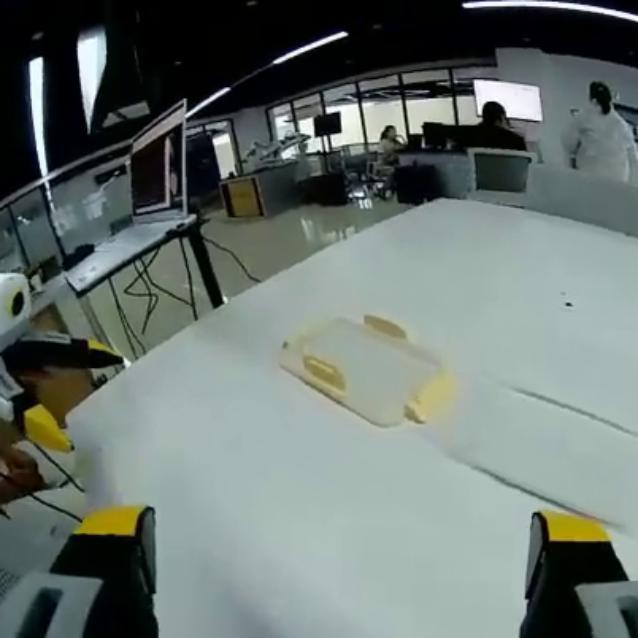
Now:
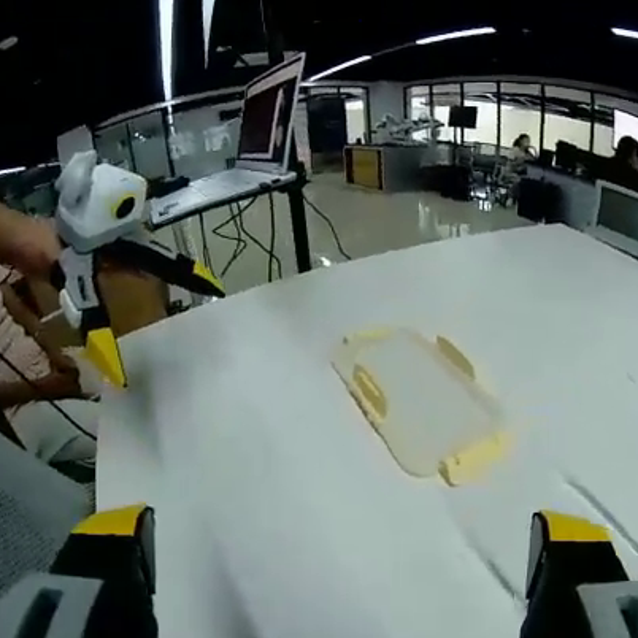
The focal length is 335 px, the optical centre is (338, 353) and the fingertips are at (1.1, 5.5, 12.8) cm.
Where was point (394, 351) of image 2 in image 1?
[335, 337]
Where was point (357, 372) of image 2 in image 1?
[308, 361]
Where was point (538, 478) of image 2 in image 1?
[492, 396]
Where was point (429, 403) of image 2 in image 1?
[377, 369]
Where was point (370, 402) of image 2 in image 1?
[327, 382]
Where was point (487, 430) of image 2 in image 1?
[435, 374]
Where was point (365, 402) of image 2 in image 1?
[322, 384]
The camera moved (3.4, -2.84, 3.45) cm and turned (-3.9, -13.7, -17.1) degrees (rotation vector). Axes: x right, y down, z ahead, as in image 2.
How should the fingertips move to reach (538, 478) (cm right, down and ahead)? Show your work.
Same point in image 1: (492, 396)
Lens distortion: too large to triangulate
Depth by eye: about 22.3 cm
Right of the camera: about 16.2 cm
Down from the camera: about 10.2 cm
Offset = (right, down, depth) - fingertips = (16.2, 10.2, 22.3) - (1.1, 5.5, 12.8) = (15.1, 4.7, 9.5) cm
Between the fingers? no
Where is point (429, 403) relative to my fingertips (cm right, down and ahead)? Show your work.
Same point in image 1: (377, 369)
Lens distortion: small
With the camera's turn undone = (377, 369) rotated by (3.9, 13.7, 17.1) degrees = (457, 370)
Disparity in y = 370 - 403 = -33 px
Pixels from centre = 370 - 353 = 17 px
Depth = (focal length * move down - pixels from centre * move ahead) / disparity = (335 * (-2.84) - 17 * 3.45) / (-33) = (-951.4 - 58.65) / (-33) = -1010.05 / (-33) = 30.6 cm
Right of the camera: about 8.6 cm
Down from the camera: about 4.8 cm
Offset = (right, down, depth) - fingertips = (8.6, 4.8, 30.6) - (1.1, 5.5, 12.8) = (7.5, -0.7, 17.8) cm
Between the fingers? no
